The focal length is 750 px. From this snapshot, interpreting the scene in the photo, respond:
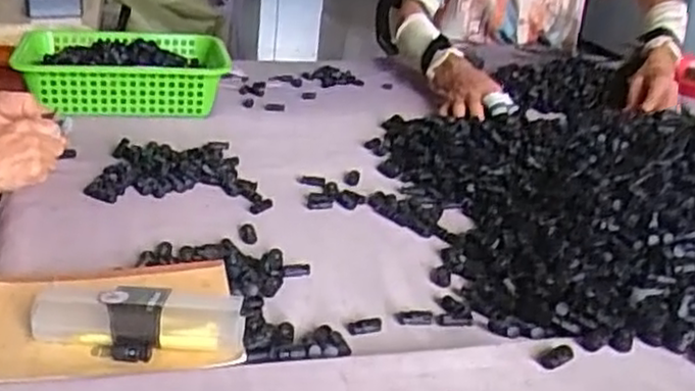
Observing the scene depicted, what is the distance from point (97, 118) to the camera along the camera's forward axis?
1.000m

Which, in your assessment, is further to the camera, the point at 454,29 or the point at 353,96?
the point at 454,29

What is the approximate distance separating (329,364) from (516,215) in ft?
1.109

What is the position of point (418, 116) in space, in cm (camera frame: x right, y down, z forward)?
(10.3, -11.6, 112.0)

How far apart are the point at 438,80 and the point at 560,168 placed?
389 millimetres

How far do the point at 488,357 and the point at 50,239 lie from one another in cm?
43.4

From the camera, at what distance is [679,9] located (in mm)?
1366

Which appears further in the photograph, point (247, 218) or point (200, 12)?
point (200, 12)

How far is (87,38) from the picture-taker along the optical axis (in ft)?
3.893

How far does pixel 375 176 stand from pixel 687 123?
372mm

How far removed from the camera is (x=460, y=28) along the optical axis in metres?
1.507

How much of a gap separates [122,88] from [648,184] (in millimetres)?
690

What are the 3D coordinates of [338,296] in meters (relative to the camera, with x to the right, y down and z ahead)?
(-0.009, 0.092, 0.683)

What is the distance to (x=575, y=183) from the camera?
84.6 cm

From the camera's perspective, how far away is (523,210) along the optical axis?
32.46 inches

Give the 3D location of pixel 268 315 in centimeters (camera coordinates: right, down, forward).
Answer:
(-6.7, 10.2, 63.5)

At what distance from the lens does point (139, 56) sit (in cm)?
108.2

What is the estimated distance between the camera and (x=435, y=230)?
82.5 cm

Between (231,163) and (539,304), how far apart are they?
16.50 inches

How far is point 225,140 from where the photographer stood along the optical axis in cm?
100.1

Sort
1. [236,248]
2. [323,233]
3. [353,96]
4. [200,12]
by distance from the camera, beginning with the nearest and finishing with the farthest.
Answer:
[236,248], [323,233], [353,96], [200,12]

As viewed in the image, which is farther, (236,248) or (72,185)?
(72,185)

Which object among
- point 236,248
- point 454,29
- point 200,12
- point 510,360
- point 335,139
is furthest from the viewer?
point 200,12
